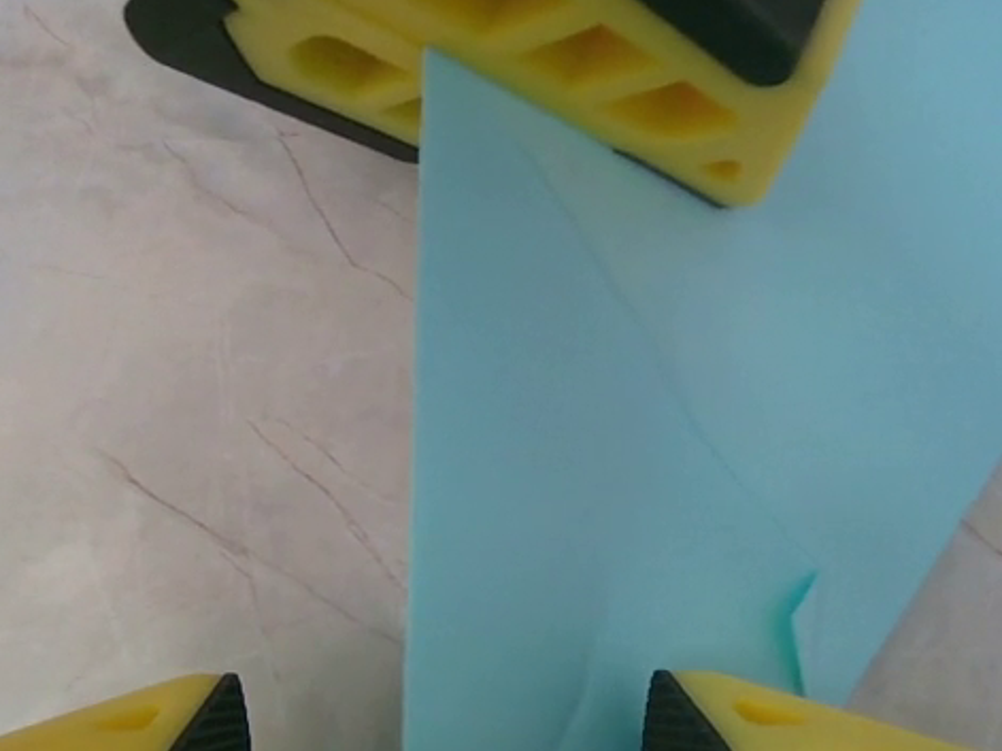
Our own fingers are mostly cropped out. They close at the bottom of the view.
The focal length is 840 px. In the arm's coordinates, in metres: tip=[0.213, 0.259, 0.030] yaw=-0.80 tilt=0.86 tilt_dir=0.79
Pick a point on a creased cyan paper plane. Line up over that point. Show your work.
Creased cyan paper plane: at (700, 420)
Going straight down, the gripper lands at: (448, 721)
Offset right in the picture ≈ 0.036 m
Offset up in the picture ≈ 0.039 m
Picture right, in the arm's axes = (cos(yaw), sin(yaw)) = (cos(-0.80), sin(-0.80)) = (0.697, -0.717)
Picture up, in the arm's axes = (-sin(yaw), cos(yaw)) = (0.717, 0.697)
Move = offset right × picture right + offset up × picture up = 0.036 × (0.697, -0.717) + 0.039 × (0.717, 0.697) = (0.053, 0.001) m
Goal = tip + move = (0.213, 0.259) + (0.053, 0.001) = (0.266, 0.260) m
Distance to move = √(0.053² + 0.001²) = 0.053 m
Already lined up (within 0.02 m)? 0.053 ≥ 0.02, so no
